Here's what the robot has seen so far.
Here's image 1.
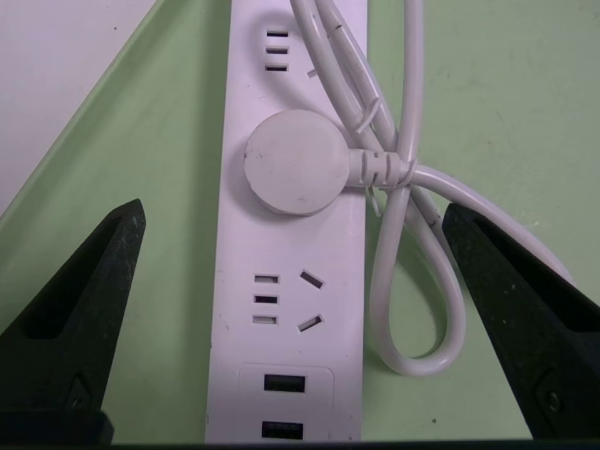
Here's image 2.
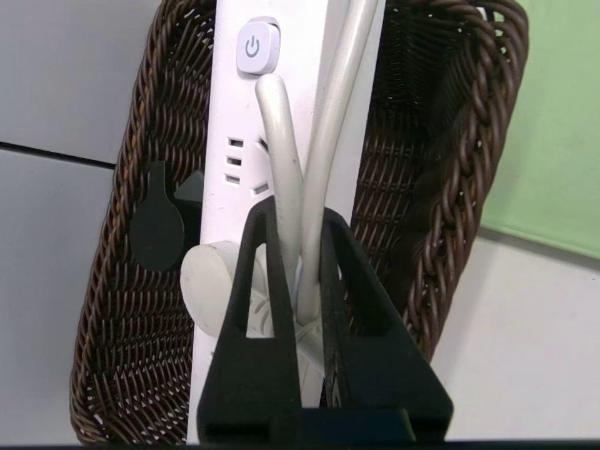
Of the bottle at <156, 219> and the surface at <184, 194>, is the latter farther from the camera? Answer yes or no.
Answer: Yes.
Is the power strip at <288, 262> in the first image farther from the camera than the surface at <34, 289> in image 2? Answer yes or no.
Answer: No.
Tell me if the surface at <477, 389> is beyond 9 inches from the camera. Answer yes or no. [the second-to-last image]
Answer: No.
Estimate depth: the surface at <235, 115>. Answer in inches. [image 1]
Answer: ~5.3 inches.
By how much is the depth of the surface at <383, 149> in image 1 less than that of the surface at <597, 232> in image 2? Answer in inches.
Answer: 3.8 inches.
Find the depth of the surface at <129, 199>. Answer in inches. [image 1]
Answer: ~6.3 inches.
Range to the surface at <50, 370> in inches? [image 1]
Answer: ~2.5 inches.
